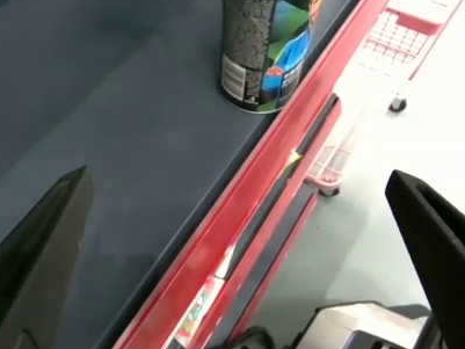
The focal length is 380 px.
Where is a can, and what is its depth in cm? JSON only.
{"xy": [269, 11], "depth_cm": 23.4}
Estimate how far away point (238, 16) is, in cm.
24.5
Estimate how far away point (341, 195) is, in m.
1.345
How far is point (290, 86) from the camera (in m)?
0.299
